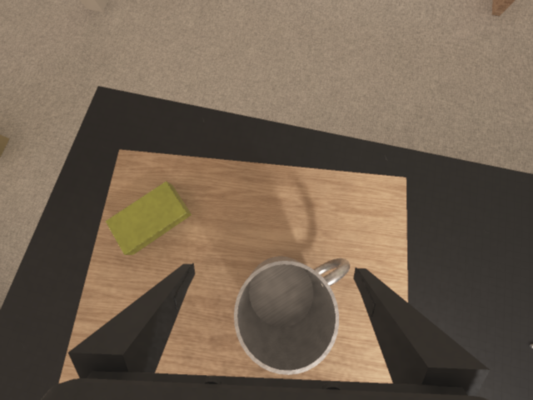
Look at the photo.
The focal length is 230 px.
In camera coordinates, the box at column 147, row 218 has a depth of 29.9 cm.
In the comparison of the mug and the point at column 2, row 377, the gripper's nearest is the mug.
Aiming the tool tip at the point at column 76, row 147 without moving forward requires 30.4 cm left and 3.4 cm up.
To center the point at column 271, row 342 on the tool axis, the gripper moves 0.2 cm left and 13.8 cm down.
Relative to the jaws, the side-to-side position of the box is 16.7 cm left.
